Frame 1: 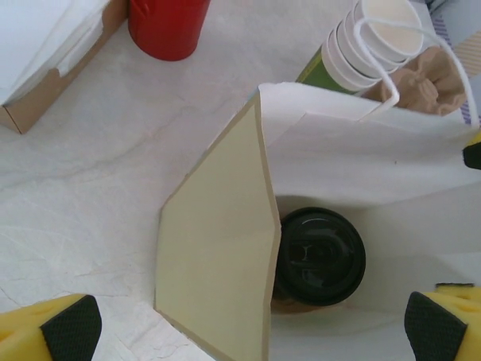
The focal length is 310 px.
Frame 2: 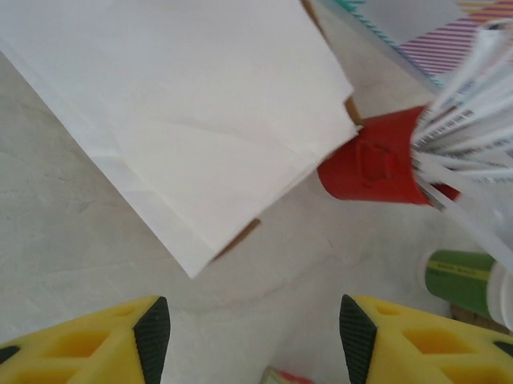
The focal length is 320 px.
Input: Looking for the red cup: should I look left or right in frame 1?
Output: left
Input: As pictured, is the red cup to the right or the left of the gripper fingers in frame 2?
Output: right
